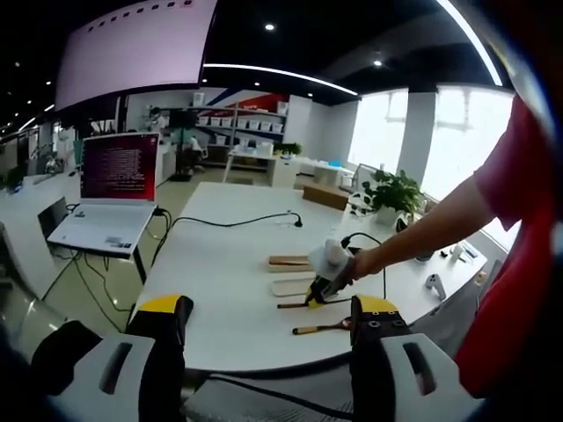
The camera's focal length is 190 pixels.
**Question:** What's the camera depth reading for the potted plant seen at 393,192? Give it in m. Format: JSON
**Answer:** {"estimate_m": 0.99}

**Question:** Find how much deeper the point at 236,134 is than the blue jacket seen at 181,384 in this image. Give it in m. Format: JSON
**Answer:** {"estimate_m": null}

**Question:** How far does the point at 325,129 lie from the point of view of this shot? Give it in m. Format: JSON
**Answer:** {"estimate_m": 5.88}

